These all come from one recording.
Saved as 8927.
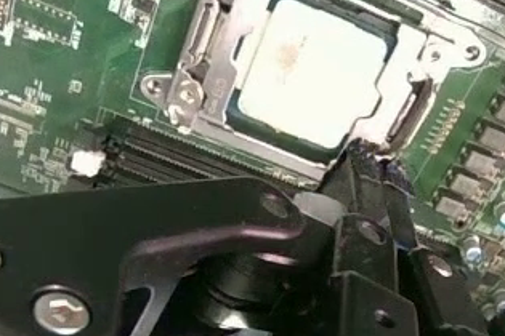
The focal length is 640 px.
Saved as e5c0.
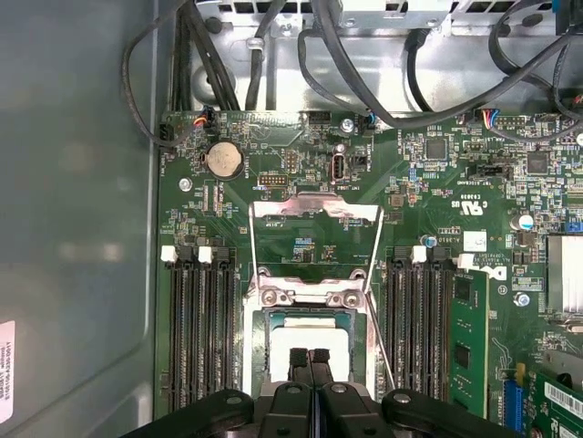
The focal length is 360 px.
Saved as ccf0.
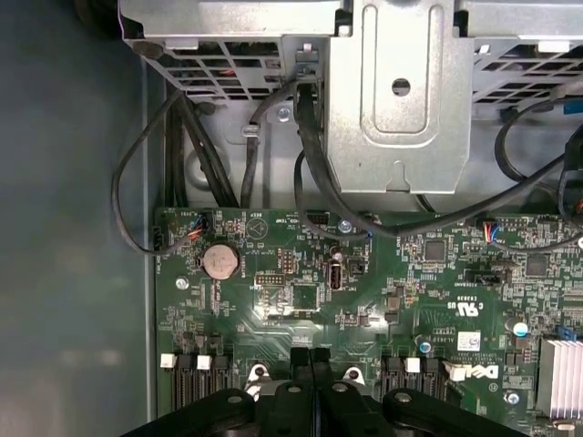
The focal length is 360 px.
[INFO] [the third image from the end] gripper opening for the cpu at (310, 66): 0.048 m
